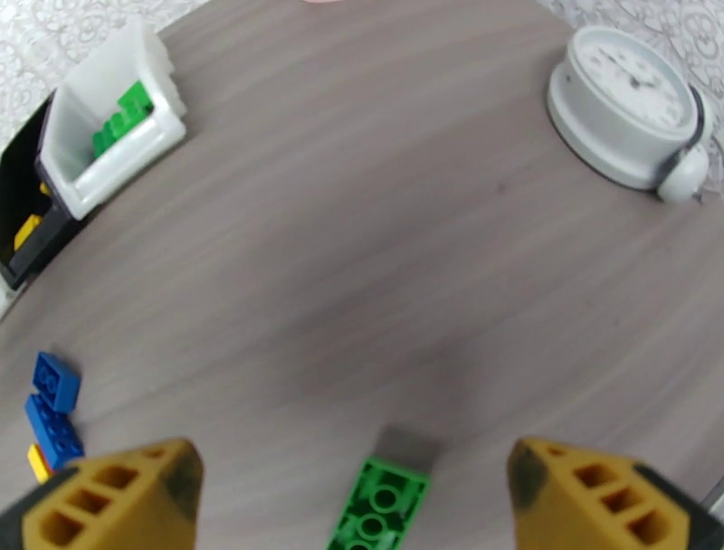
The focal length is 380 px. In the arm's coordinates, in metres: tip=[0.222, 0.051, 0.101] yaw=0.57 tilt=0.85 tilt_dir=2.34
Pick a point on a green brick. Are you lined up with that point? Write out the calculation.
Green brick: at (388, 493)
Spot straight below the gripper: (405, 439)
Offset right in the picture ≈ -0.006 m
Offset up in the picture ≈ -0.025 m
Picture right, in the arm's axes = (cos(yaw), sin(yaw)) = (cos(0.57), sin(0.57)) = (0.842, 0.540)
Picture up, in the arm's axes = (-sin(yaw), cos(yaw)) = (-0.540, 0.842)
Move = offset right × picture right + offset up × picture up = -0.006 × (0.842, 0.540) + (-0.025) × (-0.540, 0.842) = (0.008, -0.024) m
New position = tip + move = (0.222, 0.051) + (0.008, -0.024) = (0.230, 0.027) m
Distance to move = √(0.008² + (-0.024)²) = 0.025 m
Lined up (within 0.02 m)? 0.025 ≥ 0.02, so no
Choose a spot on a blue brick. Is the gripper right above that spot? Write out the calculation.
Blue brick: at (61, 436)
Spot straight below the gripper: (405, 439)
Offset right in the picture ≈ -0.248 m
Offset up in the picture ≈ -0.029 m
Picture right, in the arm's axes = (cos(yaw), sin(yaw)) = (cos(0.57), sin(0.57)) = (0.842, 0.540)
Picture up, in the arm's axes = (-sin(yaw), cos(yaw)) = (-0.540, 0.842)
Move = offset right × picture right + offset up × picture up = -0.248 × (0.842, 0.540) + (-0.029) × (-0.540, 0.842) = (-0.193, -0.158) m
New position = tip + move = (0.222, 0.051) + (-0.193, -0.158) = (0.029, -0.107) m
Distance to move = √((-0.193)² + (-0.158)²) = 0.249 m
Lined up (within 0.02 m)? 0.249 ≥ 0.02, so no
